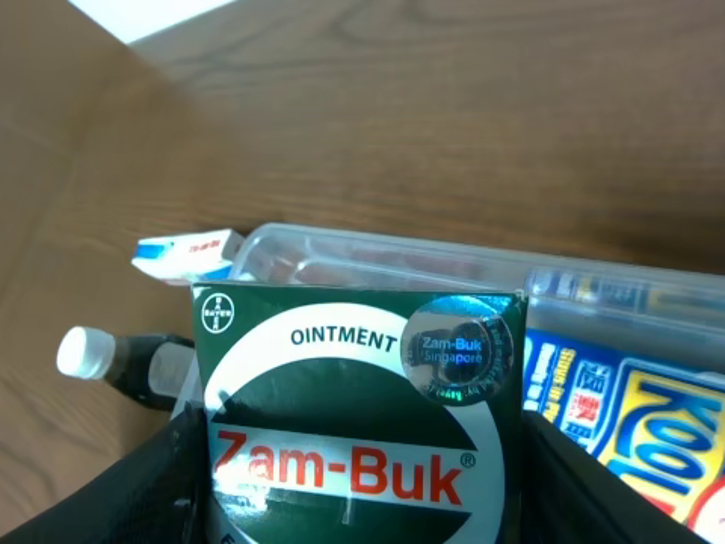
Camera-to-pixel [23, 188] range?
Looking through the camera, pixel [23, 188] is about 73.4 centimetres away.
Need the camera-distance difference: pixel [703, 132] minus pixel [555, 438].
Pixel [703, 132] is more remote from the camera than pixel [555, 438] by 16.0 centimetres.
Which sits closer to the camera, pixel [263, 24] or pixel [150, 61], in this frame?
Of pixel [150, 61] and pixel [263, 24], the one nearer the lens is pixel [263, 24].
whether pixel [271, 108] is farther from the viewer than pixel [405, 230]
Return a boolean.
True
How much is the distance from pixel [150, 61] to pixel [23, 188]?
The distance separating pixel [150, 61] and pixel [23, 188] is roughly 27.3 centimetres.
